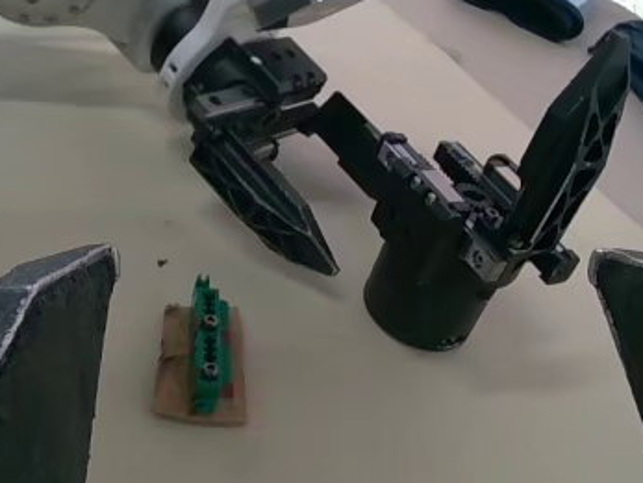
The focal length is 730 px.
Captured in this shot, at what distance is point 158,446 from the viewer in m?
0.226

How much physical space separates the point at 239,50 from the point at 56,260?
23.7 centimetres

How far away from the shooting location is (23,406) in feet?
0.233

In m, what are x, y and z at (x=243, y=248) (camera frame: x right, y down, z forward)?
(-0.033, 0.003, 0.316)

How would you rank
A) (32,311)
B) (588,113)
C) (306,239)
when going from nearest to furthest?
(32,311), (588,113), (306,239)

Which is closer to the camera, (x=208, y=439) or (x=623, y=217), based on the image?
(x=208, y=439)

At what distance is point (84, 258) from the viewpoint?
0.307 ft

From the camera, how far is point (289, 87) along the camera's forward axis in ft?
1.037

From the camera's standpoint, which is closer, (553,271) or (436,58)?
(553,271)

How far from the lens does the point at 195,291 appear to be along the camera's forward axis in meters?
0.269

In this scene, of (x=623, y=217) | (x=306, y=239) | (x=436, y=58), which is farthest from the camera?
(x=436, y=58)

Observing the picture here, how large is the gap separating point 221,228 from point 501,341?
13.1cm

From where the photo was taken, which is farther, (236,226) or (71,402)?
(236,226)

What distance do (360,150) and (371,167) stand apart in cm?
1.2

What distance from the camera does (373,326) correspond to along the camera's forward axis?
30.0 centimetres

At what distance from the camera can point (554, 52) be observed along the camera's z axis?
689 millimetres

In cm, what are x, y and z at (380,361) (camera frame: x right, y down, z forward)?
(2.3, 4.6, 28.6)

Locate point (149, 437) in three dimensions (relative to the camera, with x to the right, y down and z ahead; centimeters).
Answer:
(-5.3, 6.0, 22.7)

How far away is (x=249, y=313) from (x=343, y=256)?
0.212 feet

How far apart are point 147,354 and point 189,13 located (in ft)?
0.535

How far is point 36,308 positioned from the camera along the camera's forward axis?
76 millimetres

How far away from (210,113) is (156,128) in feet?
0.274

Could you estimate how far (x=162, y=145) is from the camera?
362 millimetres
